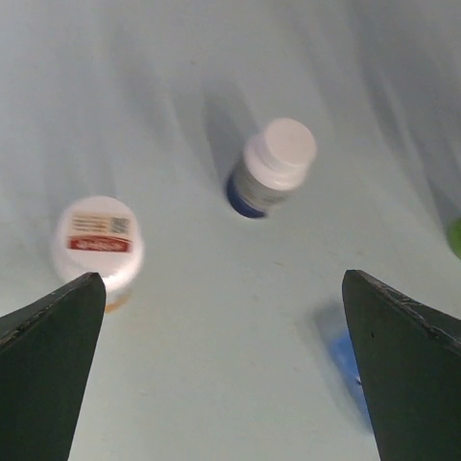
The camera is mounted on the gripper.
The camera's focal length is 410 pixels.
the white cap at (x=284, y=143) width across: 4 cm
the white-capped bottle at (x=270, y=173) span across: 5 cm
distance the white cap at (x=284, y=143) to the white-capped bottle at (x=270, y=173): 2 cm
